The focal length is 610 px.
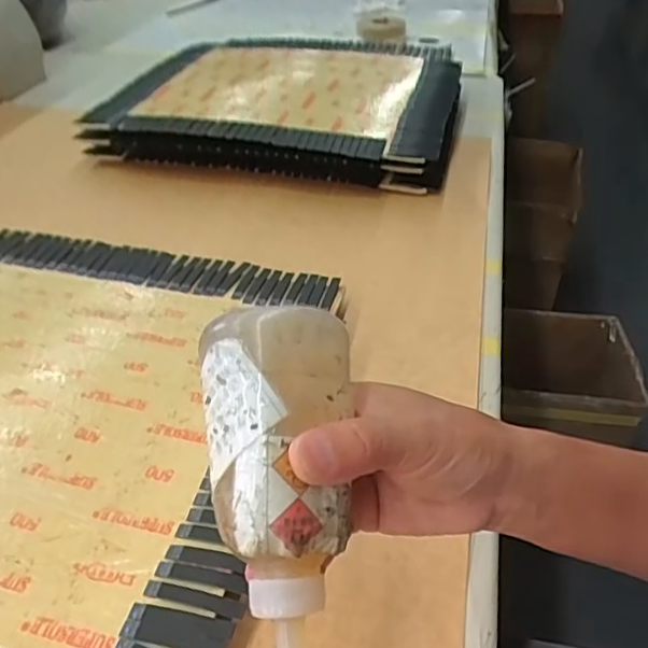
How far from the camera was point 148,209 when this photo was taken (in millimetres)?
732

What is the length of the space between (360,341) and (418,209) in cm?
24.7

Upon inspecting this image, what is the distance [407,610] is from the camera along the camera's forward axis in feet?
1.179

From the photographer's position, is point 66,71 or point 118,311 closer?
point 118,311

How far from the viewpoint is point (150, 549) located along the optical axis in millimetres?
369

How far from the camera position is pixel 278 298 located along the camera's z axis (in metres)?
0.557

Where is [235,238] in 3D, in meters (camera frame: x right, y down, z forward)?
(-0.099, -0.096, 0.686)

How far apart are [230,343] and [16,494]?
0.248m

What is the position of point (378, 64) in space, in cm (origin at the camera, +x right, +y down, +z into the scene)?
(8.4, -40.0, 94.5)

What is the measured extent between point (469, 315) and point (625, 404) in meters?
0.690

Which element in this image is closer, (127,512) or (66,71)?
(127,512)

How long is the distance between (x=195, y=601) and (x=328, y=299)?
0.302 m

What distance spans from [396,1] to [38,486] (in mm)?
1518

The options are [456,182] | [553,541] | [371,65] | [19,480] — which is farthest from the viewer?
[371,65]

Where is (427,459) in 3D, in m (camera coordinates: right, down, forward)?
(0.043, 0.056, 0.253)

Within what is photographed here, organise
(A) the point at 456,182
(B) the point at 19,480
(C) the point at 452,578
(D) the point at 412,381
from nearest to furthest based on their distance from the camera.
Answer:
(C) the point at 452,578 → (B) the point at 19,480 → (D) the point at 412,381 → (A) the point at 456,182

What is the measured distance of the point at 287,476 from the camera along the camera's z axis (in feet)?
0.759

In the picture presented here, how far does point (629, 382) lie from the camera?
1.184 meters

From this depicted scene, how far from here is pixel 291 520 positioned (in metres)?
0.229

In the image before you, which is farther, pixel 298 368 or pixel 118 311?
pixel 118 311

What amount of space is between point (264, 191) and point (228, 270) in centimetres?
17.2

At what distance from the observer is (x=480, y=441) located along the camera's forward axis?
0.265 metres

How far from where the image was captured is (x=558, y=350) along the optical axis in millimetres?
1238
